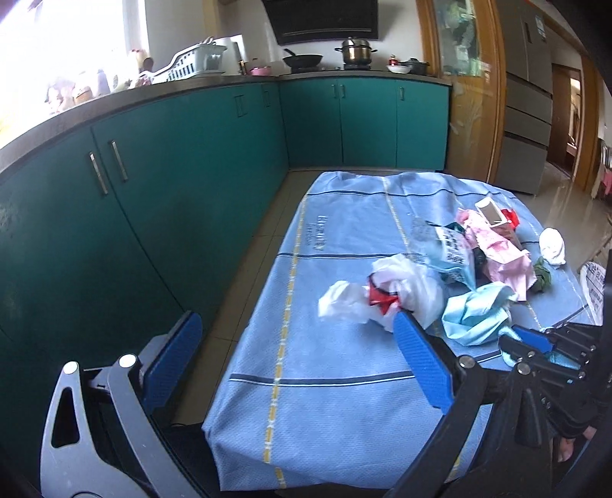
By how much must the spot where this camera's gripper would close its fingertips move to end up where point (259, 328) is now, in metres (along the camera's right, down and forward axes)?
(-0.037, 0.048, 0.096)

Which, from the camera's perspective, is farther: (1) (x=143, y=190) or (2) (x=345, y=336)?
(1) (x=143, y=190)

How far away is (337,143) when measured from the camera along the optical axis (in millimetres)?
1633

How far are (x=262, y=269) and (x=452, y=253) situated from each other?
0.90 meters

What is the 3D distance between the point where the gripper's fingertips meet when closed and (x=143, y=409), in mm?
98

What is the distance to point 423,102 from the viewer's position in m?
1.28

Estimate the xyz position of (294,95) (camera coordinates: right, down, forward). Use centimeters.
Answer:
(-1.2, -108.2, 144.5)

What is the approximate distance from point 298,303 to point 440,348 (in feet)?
0.62

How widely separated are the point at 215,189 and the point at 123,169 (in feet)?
1.36

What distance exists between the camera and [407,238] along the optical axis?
0.32 metres

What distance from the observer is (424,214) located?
360mm

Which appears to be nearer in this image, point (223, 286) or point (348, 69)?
point (223, 286)

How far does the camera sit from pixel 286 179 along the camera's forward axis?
173.7 centimetres

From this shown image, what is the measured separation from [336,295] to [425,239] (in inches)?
3.91

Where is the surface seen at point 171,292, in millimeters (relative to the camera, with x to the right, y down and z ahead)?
(-344, 126, 579)

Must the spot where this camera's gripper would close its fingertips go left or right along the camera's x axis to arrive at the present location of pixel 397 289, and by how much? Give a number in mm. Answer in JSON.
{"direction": "right", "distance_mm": 83}

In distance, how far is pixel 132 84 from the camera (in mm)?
391

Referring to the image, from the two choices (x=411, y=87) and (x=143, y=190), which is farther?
(x=411, y=87)

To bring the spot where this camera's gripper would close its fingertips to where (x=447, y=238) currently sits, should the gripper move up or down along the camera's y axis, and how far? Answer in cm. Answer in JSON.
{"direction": "up", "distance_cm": 4.3}

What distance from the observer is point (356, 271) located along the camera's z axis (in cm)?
28.2

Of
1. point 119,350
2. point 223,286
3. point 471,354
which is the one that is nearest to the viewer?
point 471,354

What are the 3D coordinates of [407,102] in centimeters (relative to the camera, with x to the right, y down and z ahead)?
(79.3, -102.9, 131.8)

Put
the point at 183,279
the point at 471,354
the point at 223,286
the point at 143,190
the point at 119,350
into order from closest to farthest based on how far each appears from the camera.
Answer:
1. the point at 471,354
2. the point at 119,350
3. the point at 143,190
4. the point at 183,279
5. the point at 223,286

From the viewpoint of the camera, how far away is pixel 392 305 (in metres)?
0.18

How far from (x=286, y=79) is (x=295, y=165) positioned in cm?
69.9

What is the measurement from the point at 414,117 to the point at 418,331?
71.23 inches

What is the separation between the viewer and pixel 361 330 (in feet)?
0.71
